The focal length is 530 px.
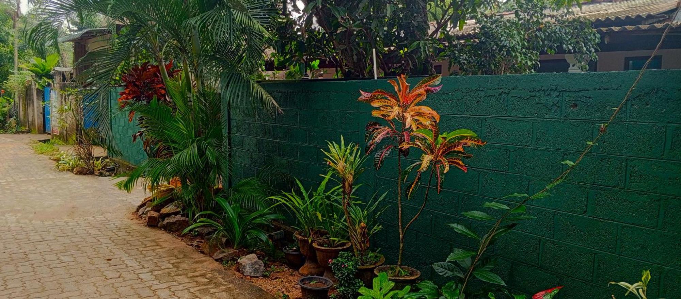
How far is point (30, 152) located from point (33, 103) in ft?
19.6

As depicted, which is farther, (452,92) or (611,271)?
(452,92)

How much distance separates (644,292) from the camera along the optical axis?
2594 millimetres

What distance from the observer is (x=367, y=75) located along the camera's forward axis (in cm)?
606

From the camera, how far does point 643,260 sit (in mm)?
2811

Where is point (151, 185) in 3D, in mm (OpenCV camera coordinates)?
(-2198, 423, 6188)

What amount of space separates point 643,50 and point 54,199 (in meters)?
9.13

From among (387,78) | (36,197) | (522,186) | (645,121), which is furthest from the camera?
(36,197)

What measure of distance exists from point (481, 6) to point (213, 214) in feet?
12.3

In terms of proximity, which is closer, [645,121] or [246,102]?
[645,121]

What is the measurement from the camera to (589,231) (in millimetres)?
3020

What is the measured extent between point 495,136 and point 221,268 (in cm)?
280

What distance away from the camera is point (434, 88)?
11.4ft

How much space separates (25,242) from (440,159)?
477 cm

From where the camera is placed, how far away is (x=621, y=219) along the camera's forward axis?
2883mm

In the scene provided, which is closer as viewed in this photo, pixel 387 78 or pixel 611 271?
pixel 611 271

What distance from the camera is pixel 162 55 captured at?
6.23 meters

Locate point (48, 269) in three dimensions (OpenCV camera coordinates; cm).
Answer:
(-263, 108, 480)

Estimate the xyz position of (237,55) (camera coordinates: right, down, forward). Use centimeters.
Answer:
(-101, -92, 521)

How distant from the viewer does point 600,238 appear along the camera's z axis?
297cm

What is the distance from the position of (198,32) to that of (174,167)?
4.63 feet

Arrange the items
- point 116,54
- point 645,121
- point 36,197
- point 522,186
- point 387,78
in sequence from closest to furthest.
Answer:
point 645,121 → point 522,186 → point 387,78 → point 116,54 → point 36,197

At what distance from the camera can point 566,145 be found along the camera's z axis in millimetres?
3107
